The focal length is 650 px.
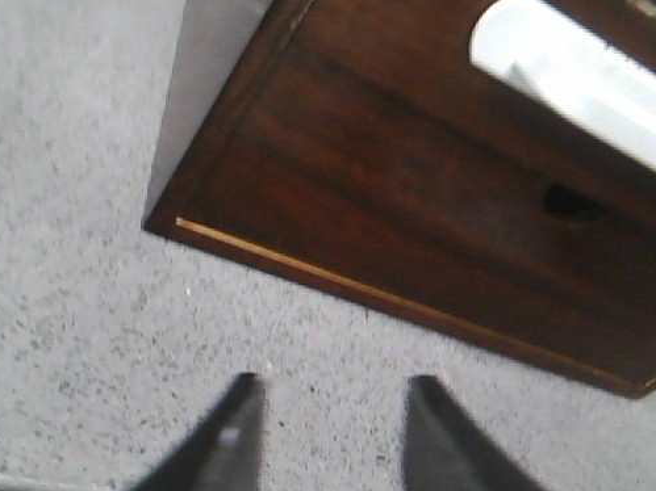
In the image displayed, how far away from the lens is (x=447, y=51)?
0.249 m

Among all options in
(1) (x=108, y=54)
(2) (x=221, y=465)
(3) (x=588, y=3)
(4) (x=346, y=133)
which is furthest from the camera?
(1) (x=108, y=54)

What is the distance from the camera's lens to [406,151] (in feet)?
0.922

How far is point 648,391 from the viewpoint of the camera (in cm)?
44.4

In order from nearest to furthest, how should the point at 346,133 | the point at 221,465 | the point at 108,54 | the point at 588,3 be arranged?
the point at 221,465
the point at 588,3
the point at 346,133
the point at 108,54

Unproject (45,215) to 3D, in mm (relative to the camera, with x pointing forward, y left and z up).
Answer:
(284, 122, 13)

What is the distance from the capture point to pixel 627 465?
397 mm

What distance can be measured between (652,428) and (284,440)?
0.963 feet

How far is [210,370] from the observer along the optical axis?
0.276 metres

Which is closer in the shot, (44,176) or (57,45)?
(44,176)

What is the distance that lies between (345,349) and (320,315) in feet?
0.072

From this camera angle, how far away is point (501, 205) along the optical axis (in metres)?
0.310

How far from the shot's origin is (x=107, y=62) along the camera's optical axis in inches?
15.09

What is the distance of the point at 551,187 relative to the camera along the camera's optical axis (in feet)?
0.996

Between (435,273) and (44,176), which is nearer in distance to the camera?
(44,176)

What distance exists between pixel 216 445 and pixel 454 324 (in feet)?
0.998

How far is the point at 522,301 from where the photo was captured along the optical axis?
1.222 feet

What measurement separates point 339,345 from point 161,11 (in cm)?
28.1

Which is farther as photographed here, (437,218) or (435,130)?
(437,218)

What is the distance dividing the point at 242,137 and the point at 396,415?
154 mm

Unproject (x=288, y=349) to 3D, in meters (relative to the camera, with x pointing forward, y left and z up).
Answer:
(0.308, 0.019, -0.049)

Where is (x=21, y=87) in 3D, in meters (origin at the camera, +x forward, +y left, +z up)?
(0.330, 0.153, 0.079)

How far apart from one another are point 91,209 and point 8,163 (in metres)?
0.040
